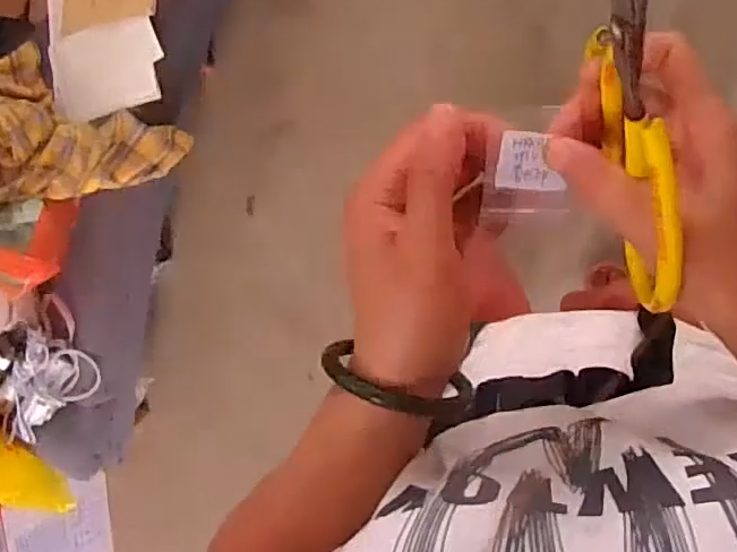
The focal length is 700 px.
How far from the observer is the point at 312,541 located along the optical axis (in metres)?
0.341

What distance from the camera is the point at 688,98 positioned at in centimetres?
25.2

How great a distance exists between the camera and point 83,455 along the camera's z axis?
59.02 inches

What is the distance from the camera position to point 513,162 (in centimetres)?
28.2

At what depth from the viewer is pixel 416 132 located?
10.90 inches

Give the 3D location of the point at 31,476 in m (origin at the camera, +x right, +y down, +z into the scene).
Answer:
(-0.811, 0.491, 1.473)

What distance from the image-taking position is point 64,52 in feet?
4.340

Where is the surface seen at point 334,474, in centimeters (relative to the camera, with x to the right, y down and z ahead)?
(-1.9, 9.8, 33.5)

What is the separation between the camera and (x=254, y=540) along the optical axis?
35.5 centimetres

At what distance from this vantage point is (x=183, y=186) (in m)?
1.527

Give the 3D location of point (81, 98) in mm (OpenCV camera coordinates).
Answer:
(-603, -344, 1319)

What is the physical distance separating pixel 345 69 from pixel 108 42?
1.672ft

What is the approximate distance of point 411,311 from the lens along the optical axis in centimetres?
28.6
